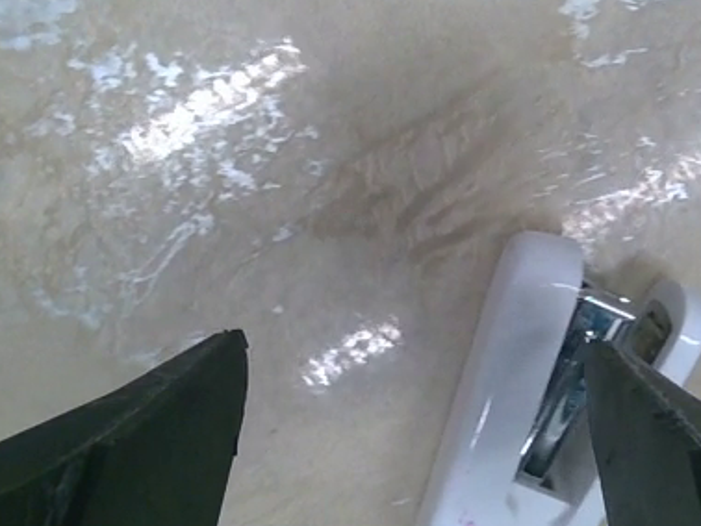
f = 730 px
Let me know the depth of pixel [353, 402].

About 208 mm.

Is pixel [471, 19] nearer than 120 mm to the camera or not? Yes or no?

no

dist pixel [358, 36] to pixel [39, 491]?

I get 129 mm.

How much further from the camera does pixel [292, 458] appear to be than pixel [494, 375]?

Roughly 43 mm farther from the camera.

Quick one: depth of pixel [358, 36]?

Pixel [358, 36] sits about 177 mm away.

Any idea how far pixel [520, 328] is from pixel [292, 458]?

Looks like 84 mm.

